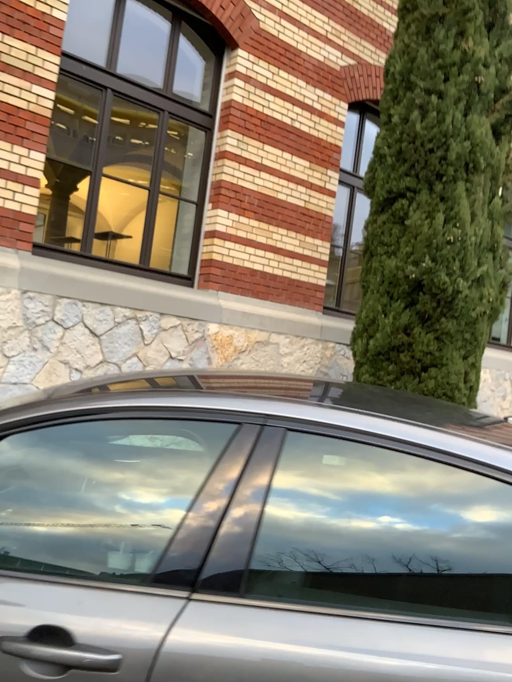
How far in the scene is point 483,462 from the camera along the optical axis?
149 cm

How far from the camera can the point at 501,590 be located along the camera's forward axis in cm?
141

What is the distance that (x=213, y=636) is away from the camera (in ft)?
4.26

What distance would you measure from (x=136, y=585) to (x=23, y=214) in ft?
13.6

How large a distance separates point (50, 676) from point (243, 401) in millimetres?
687

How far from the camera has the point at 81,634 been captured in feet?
4.32

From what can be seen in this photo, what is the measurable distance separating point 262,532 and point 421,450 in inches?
15.7

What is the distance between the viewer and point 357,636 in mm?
1288

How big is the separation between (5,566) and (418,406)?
103 centimetres

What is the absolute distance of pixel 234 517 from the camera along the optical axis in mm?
1441

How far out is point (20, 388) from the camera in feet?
15.9

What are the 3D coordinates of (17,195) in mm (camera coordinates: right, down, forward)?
(-1803, -1096, 4900)

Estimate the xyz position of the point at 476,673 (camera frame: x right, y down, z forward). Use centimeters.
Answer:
(41, 62, 125)

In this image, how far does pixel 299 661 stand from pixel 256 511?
313 millimetres

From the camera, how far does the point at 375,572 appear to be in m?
1.38

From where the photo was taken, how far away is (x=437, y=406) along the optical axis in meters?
1.68

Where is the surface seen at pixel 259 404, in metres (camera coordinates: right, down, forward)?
(0.01, 0.15, 1.55)
